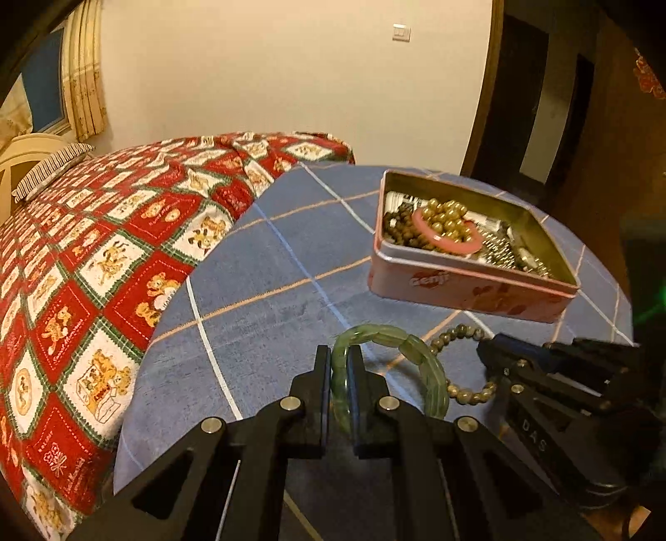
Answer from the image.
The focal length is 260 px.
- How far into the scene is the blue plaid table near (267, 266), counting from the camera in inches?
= 8.0
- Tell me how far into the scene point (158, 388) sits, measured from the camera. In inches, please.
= 4.7
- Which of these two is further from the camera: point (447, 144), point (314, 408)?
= point (447, 144)
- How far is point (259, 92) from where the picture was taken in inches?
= 44.7
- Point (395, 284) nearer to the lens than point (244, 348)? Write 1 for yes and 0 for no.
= 0
